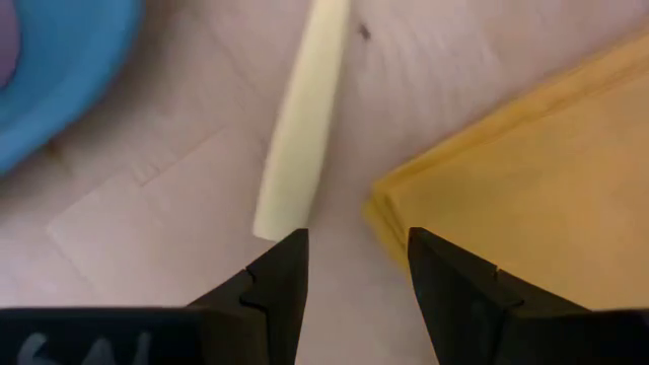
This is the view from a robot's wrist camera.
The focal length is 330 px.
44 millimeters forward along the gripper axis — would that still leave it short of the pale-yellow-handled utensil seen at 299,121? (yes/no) no
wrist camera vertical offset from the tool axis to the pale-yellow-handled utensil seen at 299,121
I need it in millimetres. up: 36 millimeters
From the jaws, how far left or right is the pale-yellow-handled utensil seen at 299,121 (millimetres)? left: 20 millimeters
